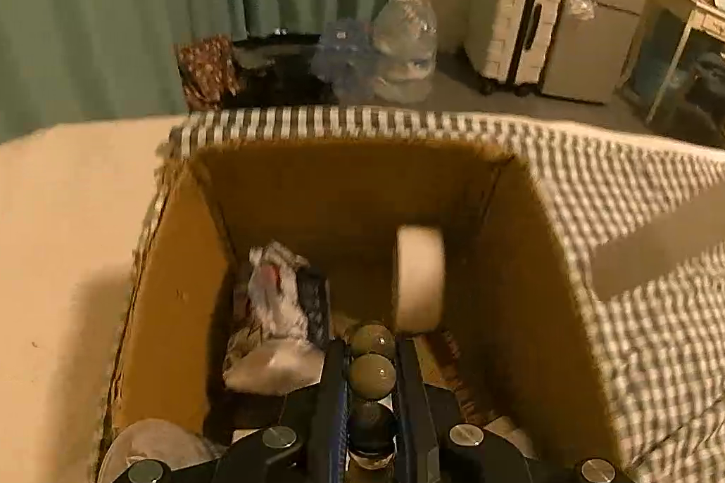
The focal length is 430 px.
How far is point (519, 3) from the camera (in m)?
1.400
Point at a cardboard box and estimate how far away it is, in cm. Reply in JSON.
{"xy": [334, 202], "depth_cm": 30.1}
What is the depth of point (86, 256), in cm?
36.6
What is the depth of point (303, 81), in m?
1.566
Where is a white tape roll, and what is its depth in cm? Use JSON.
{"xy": [420, 255], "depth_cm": 29.4}
